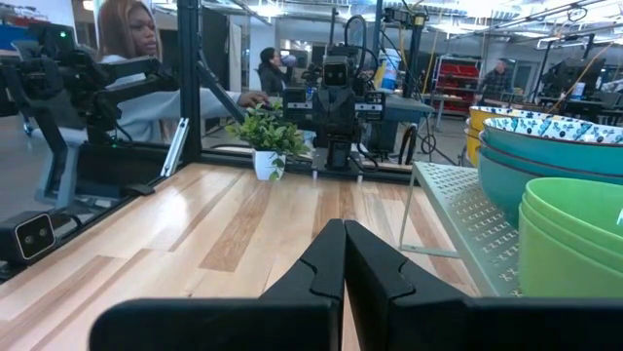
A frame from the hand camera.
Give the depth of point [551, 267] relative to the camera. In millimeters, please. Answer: 143 millimeters.
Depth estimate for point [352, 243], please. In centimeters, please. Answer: 8.7 centimeters.
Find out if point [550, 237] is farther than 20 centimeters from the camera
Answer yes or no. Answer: No.
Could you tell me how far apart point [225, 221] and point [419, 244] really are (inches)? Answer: 12.2 inches.
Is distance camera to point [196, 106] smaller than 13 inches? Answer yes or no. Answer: No.
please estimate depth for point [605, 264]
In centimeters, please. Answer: 12.0 centimeters.
